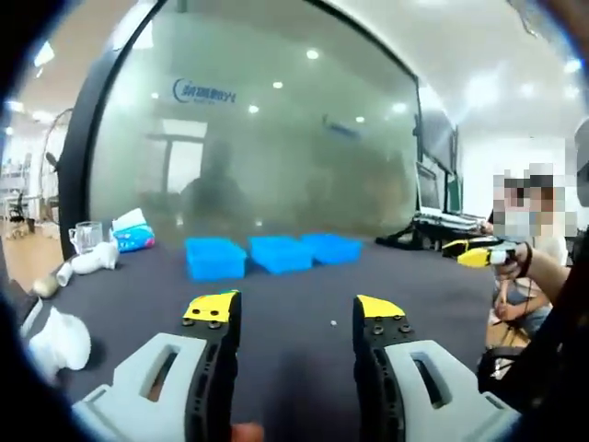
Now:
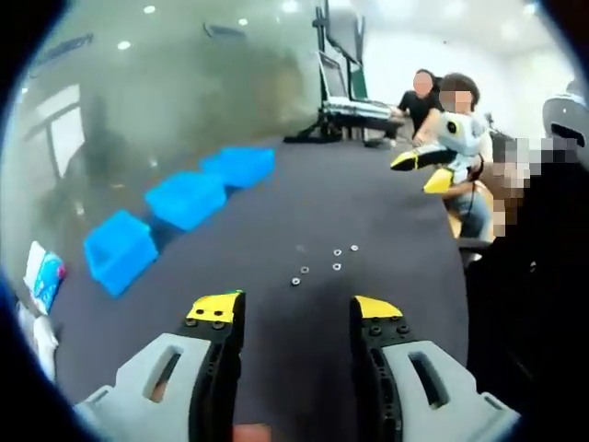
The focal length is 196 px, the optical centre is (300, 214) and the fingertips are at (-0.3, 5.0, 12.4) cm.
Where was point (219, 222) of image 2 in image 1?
[299, 277]
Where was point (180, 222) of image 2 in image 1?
[269, 266]
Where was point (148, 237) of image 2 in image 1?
[242, 261]
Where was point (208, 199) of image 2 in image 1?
[297, 259]
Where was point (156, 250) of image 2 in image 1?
[244, 274]
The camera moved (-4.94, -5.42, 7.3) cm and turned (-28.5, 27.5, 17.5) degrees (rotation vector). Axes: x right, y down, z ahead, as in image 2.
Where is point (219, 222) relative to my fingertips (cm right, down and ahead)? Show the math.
Same point in image 1: (299, 277)
Lens distortion: too large to triangulate
Depth ≈ 31.4 cm
Right of the camera ≈ -13.8 cm
Down from the camera ≈ 1.3 cm
From the fingertips = (right, down, depth) - fingertips = (-13.8, 1.3, 31.4) - (-0.3, 5.0, 12.4) = (-13.5, -3.7, 19.0) cm
Would closing now pinch that exact spot? no
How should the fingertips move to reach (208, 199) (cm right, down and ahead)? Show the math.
Same point in image 1: (297, 259)
Lens distortion: too large to triangulate
Depth ≈ 32.4 cm
Right of the camera ≈ -16.5 cm
Down from the camera ≈ -2.8 cm
From the fingertips = (right, down, depth) - fingertips = (-16.5, -2.8, 32.4) - (-0.3, 5.0, 12.4) = (-16.2, -7.8, 20.0) cm
Would closing now pinch that exact spot? no
